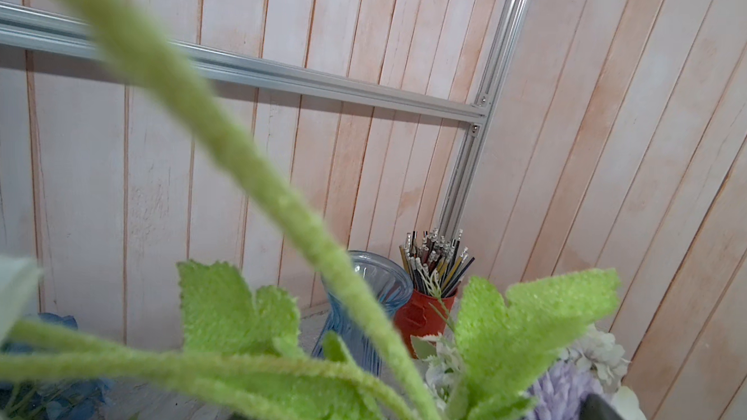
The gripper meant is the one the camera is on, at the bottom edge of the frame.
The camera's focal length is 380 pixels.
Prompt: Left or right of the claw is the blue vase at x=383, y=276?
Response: That's left.

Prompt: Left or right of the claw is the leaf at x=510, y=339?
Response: That's right.

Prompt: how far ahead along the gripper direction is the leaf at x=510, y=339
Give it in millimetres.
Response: That'd be 11 millimetres.

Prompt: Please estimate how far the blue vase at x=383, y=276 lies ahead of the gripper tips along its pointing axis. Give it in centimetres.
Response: 29.3 centimetres along the approach axis.

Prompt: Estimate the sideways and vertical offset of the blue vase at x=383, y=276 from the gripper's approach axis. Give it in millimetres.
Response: Move 37 millimetres left and 180 millimetres down.

